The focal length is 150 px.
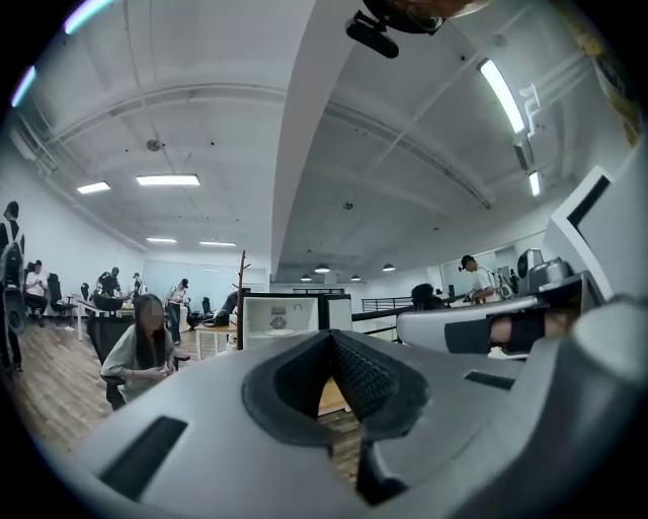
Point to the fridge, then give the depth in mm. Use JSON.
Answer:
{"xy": [289, 316], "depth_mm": 900}

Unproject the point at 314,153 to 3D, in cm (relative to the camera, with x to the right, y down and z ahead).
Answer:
(-19.1, -175.3, 226.0)

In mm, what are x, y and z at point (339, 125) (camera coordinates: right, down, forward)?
(195, -1878, 1749)

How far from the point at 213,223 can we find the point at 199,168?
244.8 cm

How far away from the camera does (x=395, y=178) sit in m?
2.755

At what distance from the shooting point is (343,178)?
283.5 centimetres

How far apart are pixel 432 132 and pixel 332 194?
7.329 ft

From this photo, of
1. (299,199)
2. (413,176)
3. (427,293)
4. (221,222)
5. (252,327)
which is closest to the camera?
(252,327)

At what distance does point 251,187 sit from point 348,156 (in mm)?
2186

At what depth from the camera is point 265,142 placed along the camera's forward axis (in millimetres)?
2060

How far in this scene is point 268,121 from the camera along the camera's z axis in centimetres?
171.2

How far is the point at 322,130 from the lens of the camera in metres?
1.835

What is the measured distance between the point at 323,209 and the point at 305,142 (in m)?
2.912

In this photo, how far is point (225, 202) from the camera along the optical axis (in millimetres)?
3421

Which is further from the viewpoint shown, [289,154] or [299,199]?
[299,199]

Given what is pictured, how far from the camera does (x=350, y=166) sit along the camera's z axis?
8.352 ft

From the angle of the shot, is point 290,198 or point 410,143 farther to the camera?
point 410,143

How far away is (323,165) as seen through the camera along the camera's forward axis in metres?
2.528
